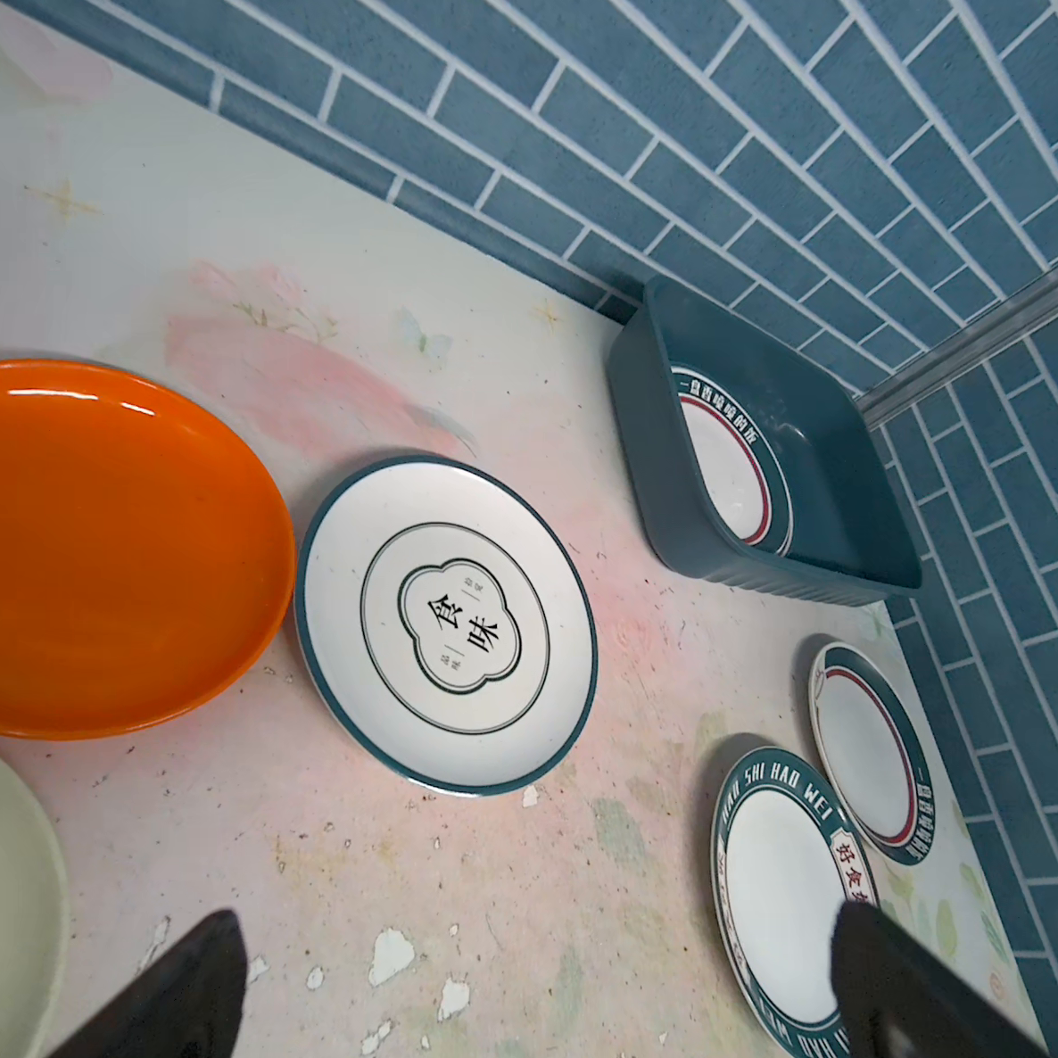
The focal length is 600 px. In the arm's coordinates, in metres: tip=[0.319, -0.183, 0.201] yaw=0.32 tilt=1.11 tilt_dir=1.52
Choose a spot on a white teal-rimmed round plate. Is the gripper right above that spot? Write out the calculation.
White teal-rimmed round plate: pixel (443, 604)
Spot straight below the gripper: (231, 949)
Gap right in the image: about 0.072 m
Gap up in the image: about 0.155 m
Image right, in the arm's axes = (cos(yaw), sin(yaw)) = (cos(0.32), sin(0.32)) = (0.949, 0.315)
Image up, in the arm's axes = (-sin(yaw), cos(yaw)) = (-0.315, 0.949)
Move = gap right * image right + gap up * image up = 0.072 * (0.949, 0.315) + 0.155 * (-0.315, 0.949) = (0.020, 0.170) m
Goal = tip + move = (0.319, -0.183) + (0.020, 0.170) = (0.339, -0.013) m
Distance to move = sqrt(0.020^2 + 0.170^2) = 0.171 m
Lined up (within 0.02 m)? 0.171 >= 0.02, so no
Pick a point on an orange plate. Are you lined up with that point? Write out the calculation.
Orange plate: pixel (51, 555)
Spot straight below the gripper: (231, 949)
Gap right in the image: about -0.097 m
Gap up in the image: about 0.127 m
Image right, in the arm's axes = (cos(yaw), sin(yaw)) = (cos(0.32), sin(0.32)) = (0.949, 0.315)
Image up, in the arm's axes = (-sin(yaw), cos(yaw)) = (-0.315, 0.949)
Move = gap right * image right + gap up * image up = -0.097 * (0.949, 0.315) + 0.127 * (-0.315, 0.949) = (-0.132, 0.090) m
Goal = tip + move = (0.319, -0.183) + (-0.132, 0.090) = (0.187, -0.093) m
Distance to move = sqrt((-0.132)^2 + 0.090^2) = 0.160 m
Lined up (within 0.02 m)? 0.160 >= 0.02, so no
